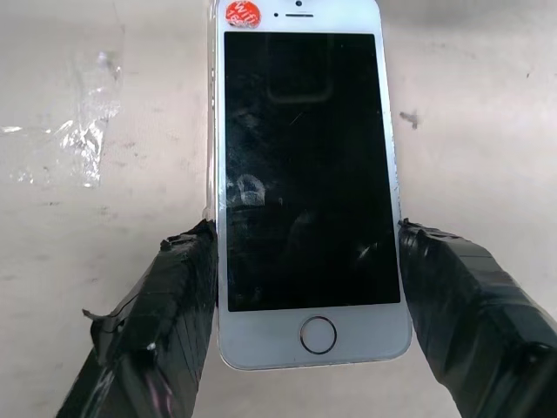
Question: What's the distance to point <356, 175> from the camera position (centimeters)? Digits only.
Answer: 10.6

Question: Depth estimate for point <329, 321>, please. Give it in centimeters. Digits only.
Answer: 9.6

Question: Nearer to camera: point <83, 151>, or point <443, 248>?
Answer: point <443, 248>

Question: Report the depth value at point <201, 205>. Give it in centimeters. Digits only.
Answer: 11.4

